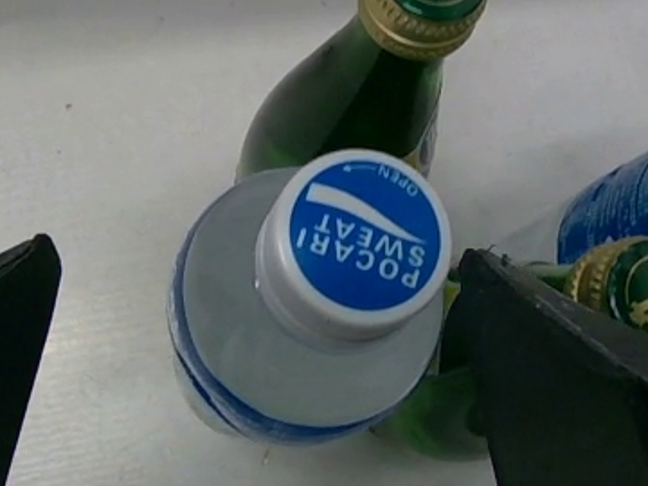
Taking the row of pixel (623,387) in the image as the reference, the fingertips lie above it.
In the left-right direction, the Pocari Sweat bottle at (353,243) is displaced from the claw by 1.7 centimeters right.
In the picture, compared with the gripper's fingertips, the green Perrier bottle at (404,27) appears higher.
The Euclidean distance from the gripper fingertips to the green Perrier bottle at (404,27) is 6.1 centimeters.
